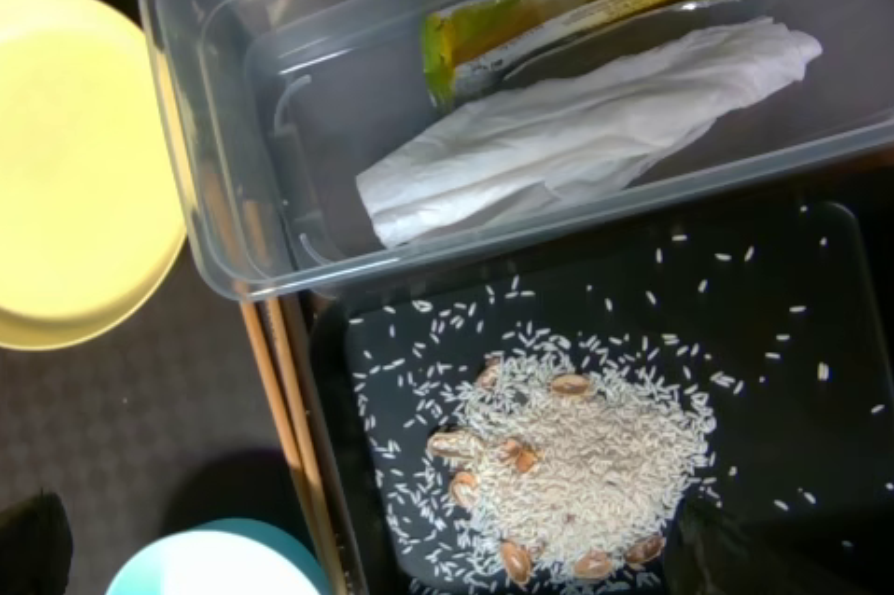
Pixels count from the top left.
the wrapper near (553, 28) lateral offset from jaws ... Right: 8.3 centimetres
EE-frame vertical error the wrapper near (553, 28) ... Up: 8.1 centimetres
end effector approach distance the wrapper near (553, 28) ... 22.4 centimetres
